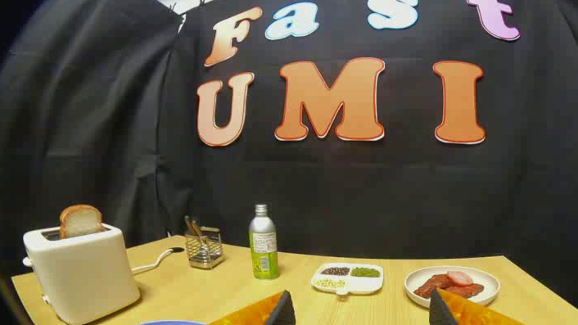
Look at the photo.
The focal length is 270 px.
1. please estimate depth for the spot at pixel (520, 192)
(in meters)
It's roughly 0.589 meters from the lens.
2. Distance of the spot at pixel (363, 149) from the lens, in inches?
Close to 32.1 inches.
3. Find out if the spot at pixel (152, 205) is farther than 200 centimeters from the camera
No.
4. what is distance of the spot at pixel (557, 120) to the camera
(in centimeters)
About 50.7 centimeters from the camera.
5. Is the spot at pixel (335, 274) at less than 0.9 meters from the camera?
Yes.
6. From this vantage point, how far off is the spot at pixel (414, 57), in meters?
Roughly 0.744 meters from the viewpoint.
